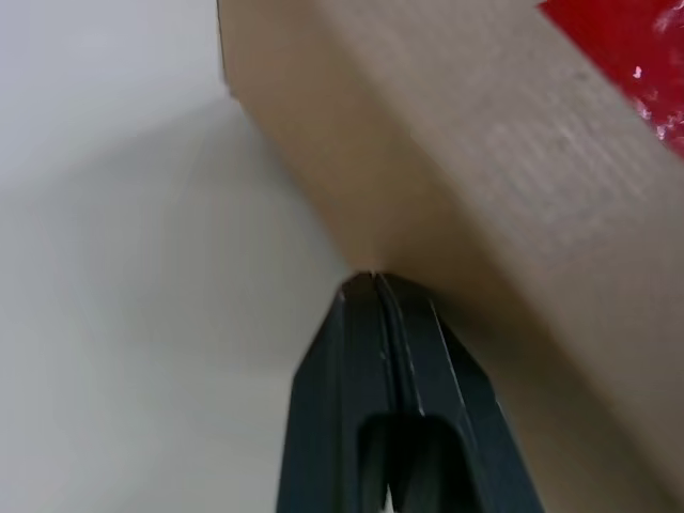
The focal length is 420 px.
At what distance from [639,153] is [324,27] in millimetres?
57

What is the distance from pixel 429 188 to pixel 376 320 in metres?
0.022

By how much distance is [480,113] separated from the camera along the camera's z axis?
0.221ft

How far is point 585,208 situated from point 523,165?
0.012 metres

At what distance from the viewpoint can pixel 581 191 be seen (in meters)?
0.066

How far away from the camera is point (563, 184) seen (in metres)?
0.066

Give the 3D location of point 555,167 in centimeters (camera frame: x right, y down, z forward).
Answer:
(3.4, -1.4, 6.6)

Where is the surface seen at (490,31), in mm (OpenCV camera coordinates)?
(26, -40, 72)

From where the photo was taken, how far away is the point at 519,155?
66 millimetres

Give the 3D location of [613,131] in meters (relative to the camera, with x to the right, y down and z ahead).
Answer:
(0.046, -0.021, 0.070)

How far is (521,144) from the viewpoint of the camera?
0.066m

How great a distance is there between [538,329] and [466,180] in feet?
0.081

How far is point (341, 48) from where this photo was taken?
0.229 ft

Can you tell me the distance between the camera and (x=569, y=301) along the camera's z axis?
0.061 meters

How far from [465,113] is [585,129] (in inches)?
0.82

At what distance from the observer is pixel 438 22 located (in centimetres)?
7.2

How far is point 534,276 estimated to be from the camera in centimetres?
6.1
